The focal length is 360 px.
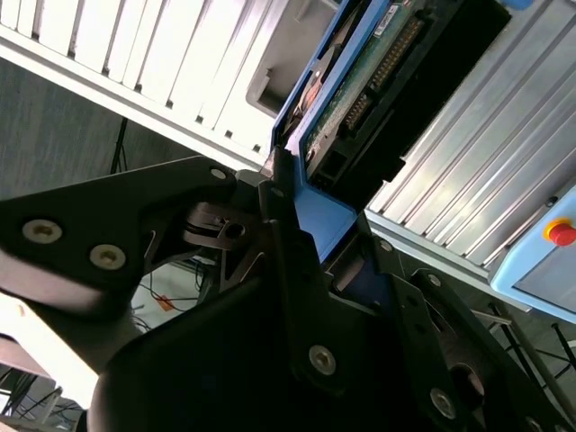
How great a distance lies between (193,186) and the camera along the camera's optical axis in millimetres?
99

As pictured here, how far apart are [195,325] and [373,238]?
0.079 m

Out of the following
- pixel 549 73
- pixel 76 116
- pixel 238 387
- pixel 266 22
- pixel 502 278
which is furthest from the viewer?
pixel 76 116

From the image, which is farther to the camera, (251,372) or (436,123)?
(436,123)

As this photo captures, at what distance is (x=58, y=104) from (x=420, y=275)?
4.746 feet

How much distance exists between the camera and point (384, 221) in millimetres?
514

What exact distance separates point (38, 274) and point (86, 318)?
0.012m

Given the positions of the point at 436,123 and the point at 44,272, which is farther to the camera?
the point at 436,123

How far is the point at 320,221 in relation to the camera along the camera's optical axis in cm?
13.3

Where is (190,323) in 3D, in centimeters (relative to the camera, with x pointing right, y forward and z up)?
(-1.8, 6.7, -2.1)

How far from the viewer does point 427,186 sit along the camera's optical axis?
48.5cm

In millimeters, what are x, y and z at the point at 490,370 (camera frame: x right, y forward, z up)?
(54, 94, -42)

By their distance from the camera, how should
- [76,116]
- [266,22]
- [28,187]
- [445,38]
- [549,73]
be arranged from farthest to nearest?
[28,187], [76,116], [549,73], [266,22], [445,38]

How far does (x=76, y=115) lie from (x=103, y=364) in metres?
1.431

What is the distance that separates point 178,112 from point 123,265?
406 mm

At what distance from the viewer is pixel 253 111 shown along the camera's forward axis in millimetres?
436

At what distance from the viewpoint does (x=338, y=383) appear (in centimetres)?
6.3

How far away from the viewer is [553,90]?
1.376 feet

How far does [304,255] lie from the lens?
0.091m

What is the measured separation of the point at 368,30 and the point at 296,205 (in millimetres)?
73

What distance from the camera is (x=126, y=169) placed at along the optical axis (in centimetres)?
124.8

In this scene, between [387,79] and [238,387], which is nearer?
[238,387]

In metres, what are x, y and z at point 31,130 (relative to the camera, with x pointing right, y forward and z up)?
(-0.931, 1.281, 0.302)
